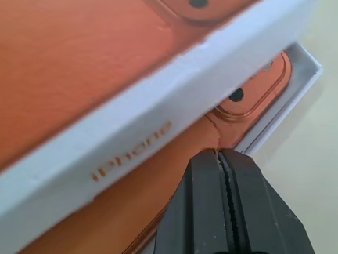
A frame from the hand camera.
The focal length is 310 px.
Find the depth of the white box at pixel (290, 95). ~14.0 centimeters
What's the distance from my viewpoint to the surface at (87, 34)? ~9.1 centimeters
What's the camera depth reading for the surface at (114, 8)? ~9.5 centimeters
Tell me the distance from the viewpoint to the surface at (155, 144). ~9.3 centimeters
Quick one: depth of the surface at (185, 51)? ~8.8 centimeters
